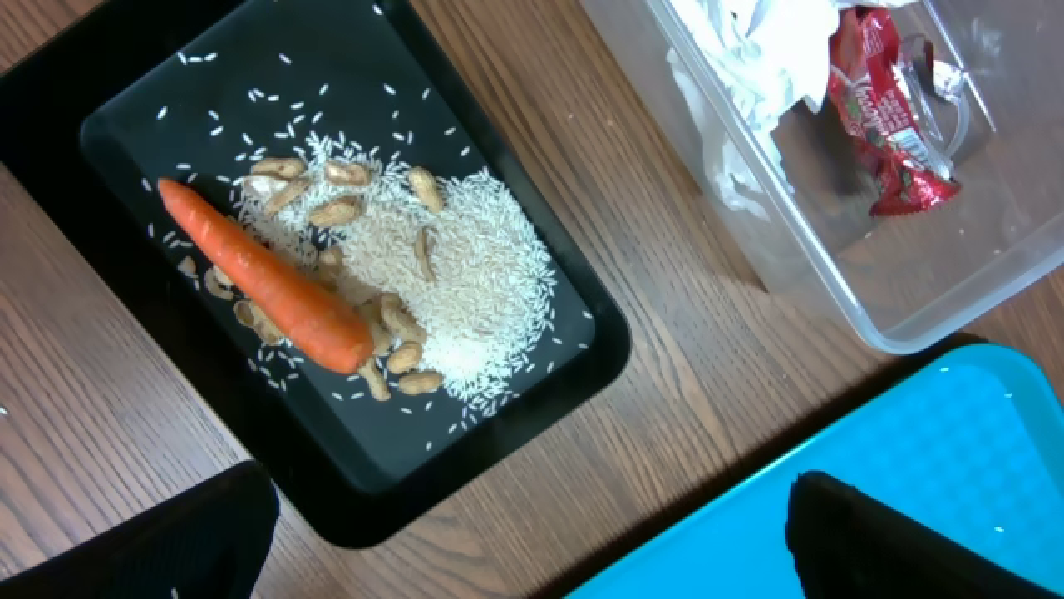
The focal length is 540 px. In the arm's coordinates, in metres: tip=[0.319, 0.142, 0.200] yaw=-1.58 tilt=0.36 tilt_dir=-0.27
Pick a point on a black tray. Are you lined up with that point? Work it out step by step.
Black tray: at (359, 501)
Going straight down, the gripper lands at: (498, 323)
Error right in the picture ~ -0.078 m
Error up in the picture ~ -0.102 m
Picture right, in the arm's axes = (cos(yaw), sin(yaw)) = (cos(-1.58), sin(-1.58)) = (-0.009, -1.000)
Picture up, in the arm's axes = (-sin(yaw), cos(yaw)) = (1.000, -0.009)
Move = error right * picture right + error up * picture up = -0.078 * (-0.009, -1.000) + (-0.102) * (1.000, -0.009) = (-0.101, 0.079) m
Target = tip + move = (0.319, 0.142) + (-0.101, 0.079) = (0.218, 0.221) m
Distance to move = sqrt((-0.101)**2 + 0.079**2) = 0.128 m
Lined up (within 0.02 m)? 0.128 >= 0.02, so no
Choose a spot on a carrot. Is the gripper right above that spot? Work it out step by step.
Carrot: at (323, 326)
Going straight down, the gripper lands at: (498, 323)
Error right in the picture ~ -0.085 m
Error up in the picture ~ 0.003 m
Picture right, in the arm's axes = (cos(yaw), sin(yaw)) = (cos(-1.58), sin(-1.58)) = (-0.009, -1.000)
Picture up, in the arm's axes = (-sin(yaw), cos(yaw)) = (1.000, -0.009)
Move = error right * picture right + error up * picture up = -0.085 * (-0.009, -1.000) + 0.003 * (1.000, -0.009) = (0.004, 0.085) m
Target = tip + move = (0.319, 0.142) + (0.004, 0.085) = (0.323, 0.227) m
Distance to move = sqrt(0.004**2 + 0.085**2) = 0.085 m
Lined up (within 0.02 m)? 0.085 >= 0.02, so no
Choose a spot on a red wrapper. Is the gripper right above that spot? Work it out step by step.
Red wrapper: at (918, 185)
Going straight down, the gripper lands at: (498, 323)
Error right in the picture ~ 0.188 m
Error up in the picture ~ 0.072 m
Picture right, in the arm's axes = (cos(yaw), sin(yaw)) = (cos(-1.58), sin(-1.58)) = (-0.009, -1.000)
Picture up, in the arm's axes = (-sin(yaw), cos(yaw)) = (1.000, -0.009)
Move = error right * picture right + error up * picture up = 0.188 * (-0.009, -1.000) + 0.072 * (1.000, -0.009) = (0.070, -0.189) m
Target = tip + move = (0.319, 0.142) + (0.070, -0.189) = (0.389, -0.047) m
Distance to move = sqrt(0.070**2 + (-0.189)**2) = 0.202 m
Lined up (within 0.02 m)? 0.202 >= 0.02, so no
